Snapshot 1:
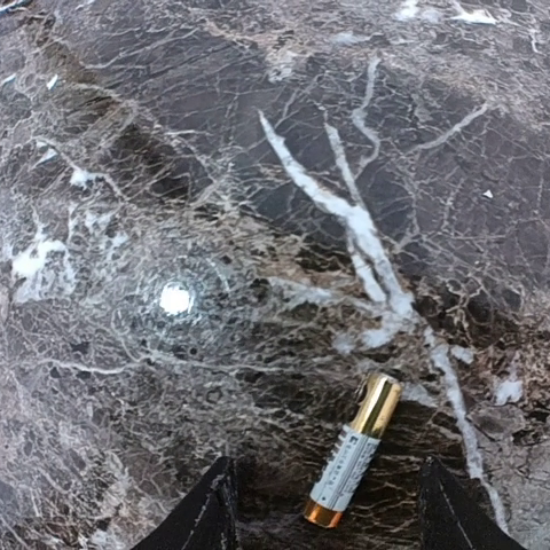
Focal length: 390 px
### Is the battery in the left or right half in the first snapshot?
right

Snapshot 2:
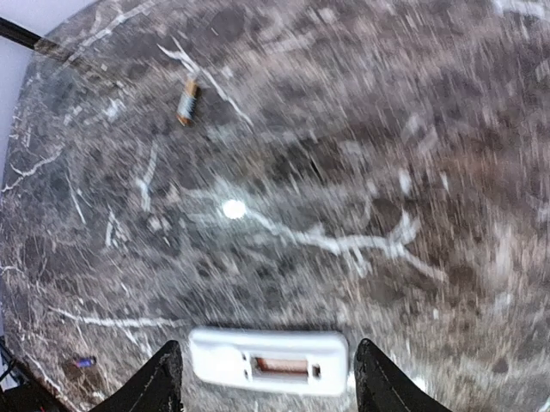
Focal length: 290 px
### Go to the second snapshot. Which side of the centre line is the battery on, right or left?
left

